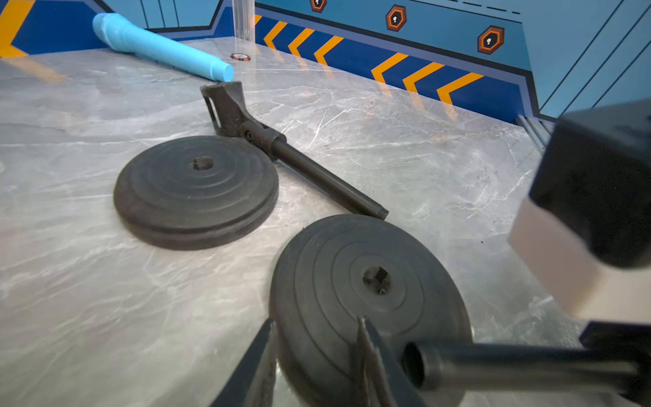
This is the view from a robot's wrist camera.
(1) From the middle of the image, which direction, left or right, should a sideways sweep go so that it meets the base disc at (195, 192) on its way to the border?
Solution: Left.
(2) Does hugging the left side of the frame give less or more clearance from the base disc than hugging the right side?
Solution: Less.
